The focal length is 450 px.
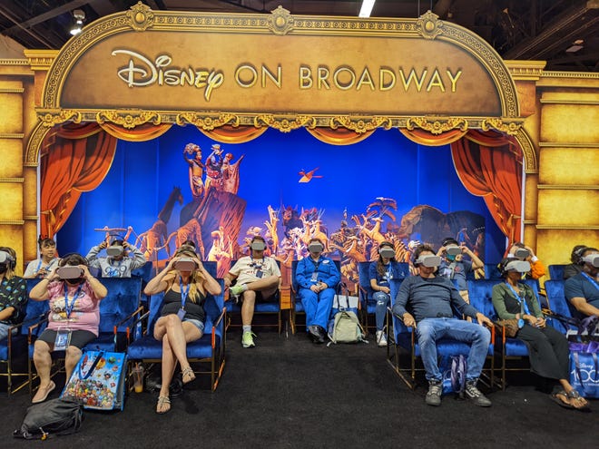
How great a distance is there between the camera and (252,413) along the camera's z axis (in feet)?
12.3

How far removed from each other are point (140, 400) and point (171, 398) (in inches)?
10.6

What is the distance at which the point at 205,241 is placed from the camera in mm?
8242

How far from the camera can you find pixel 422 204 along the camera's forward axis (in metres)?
8.34

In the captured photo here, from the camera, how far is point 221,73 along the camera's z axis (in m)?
6.58

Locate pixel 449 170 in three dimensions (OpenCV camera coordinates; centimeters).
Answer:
(275, -100, 828)

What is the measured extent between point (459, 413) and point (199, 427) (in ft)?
6.97

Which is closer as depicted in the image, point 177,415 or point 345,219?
point 177,415

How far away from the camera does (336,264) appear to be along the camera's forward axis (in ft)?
21.4

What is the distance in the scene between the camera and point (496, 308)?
4.45 m

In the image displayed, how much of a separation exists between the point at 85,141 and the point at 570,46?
29.1 ft

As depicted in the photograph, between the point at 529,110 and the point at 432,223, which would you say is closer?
the point at 529,110

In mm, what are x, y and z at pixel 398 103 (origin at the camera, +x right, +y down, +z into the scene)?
(1483, -1801, 6738)

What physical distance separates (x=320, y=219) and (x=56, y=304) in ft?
16.4

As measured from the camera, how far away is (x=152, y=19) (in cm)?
652

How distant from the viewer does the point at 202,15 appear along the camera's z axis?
6.55m

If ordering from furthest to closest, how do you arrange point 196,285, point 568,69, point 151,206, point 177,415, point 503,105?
point 568,69 > point 151,206 > point 503,105 > point 196,285 > point 177,415

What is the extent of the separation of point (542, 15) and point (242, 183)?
5.80m

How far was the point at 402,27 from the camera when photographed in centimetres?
670

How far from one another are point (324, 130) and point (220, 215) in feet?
8.65

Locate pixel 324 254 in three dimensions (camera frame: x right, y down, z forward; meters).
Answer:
(0.45, 0.55, 8.23)

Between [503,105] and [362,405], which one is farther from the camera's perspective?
[503,105]

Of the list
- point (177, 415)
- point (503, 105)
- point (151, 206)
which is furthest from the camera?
point (151, 206)
